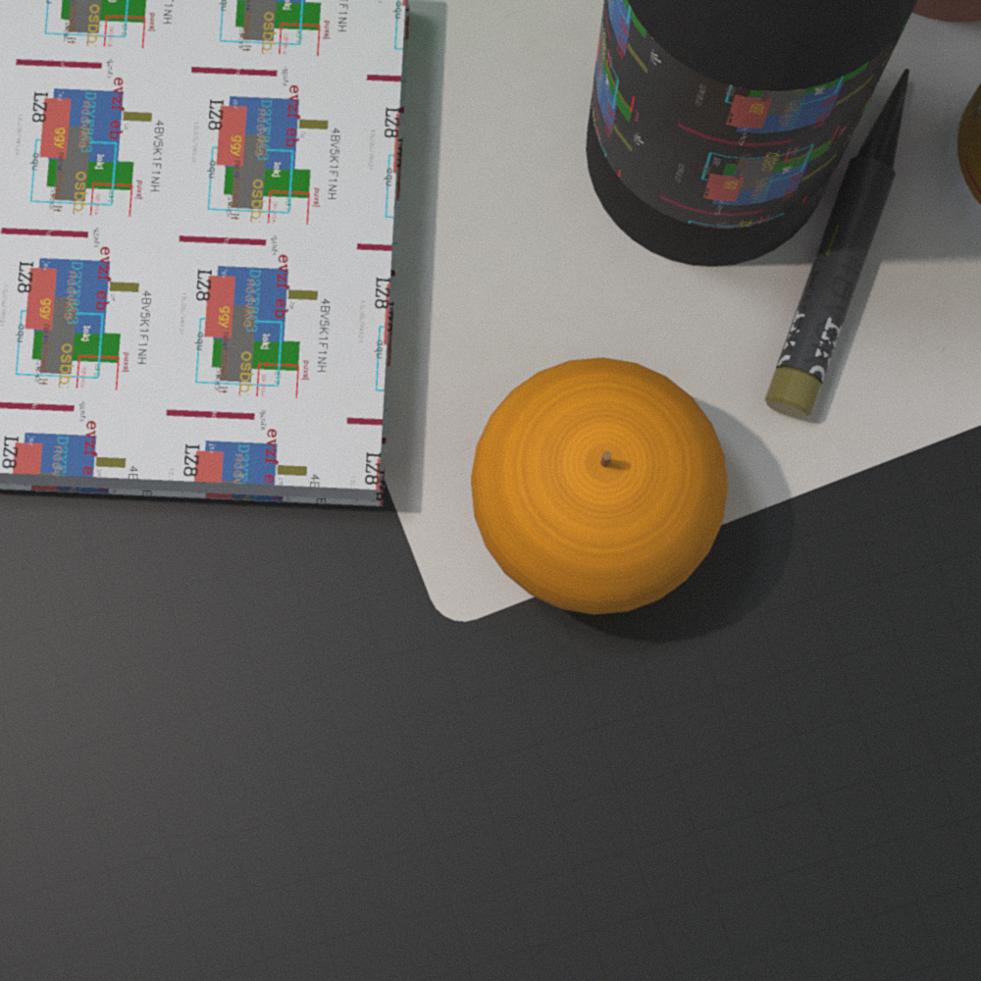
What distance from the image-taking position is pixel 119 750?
65.2cm

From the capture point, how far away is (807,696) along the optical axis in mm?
655

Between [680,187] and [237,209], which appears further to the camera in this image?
[237,209]

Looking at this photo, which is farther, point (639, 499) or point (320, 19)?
point (320, 19)

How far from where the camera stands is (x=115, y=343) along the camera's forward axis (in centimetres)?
64.5

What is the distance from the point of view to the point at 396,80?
0.66m

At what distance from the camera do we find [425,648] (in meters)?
0.66

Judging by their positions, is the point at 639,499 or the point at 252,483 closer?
the point at 639,499

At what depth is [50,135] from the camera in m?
0.66

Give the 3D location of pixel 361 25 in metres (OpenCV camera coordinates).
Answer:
(-0.038, -0.139, 0.663)

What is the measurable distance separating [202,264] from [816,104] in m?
0.20

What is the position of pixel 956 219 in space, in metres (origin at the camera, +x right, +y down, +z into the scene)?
(0.143, -0.083, 0.681)

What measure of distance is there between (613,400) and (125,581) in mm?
161

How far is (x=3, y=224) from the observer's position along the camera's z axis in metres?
0.65

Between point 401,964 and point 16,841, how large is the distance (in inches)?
4.64

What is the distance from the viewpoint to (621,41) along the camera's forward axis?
56.0 cm

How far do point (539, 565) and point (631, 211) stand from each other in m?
0.12

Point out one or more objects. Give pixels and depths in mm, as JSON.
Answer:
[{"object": "marker", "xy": [838, 265], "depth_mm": 663}]
